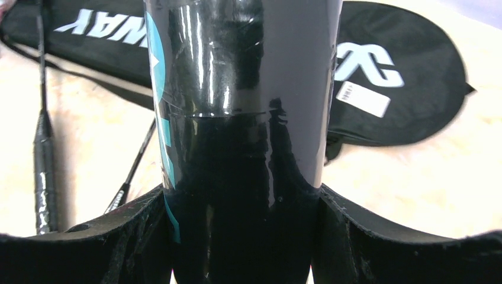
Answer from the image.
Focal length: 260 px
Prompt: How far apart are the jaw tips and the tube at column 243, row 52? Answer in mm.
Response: Approx. 93 millimeters.

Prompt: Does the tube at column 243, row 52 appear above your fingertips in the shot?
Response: Yes.

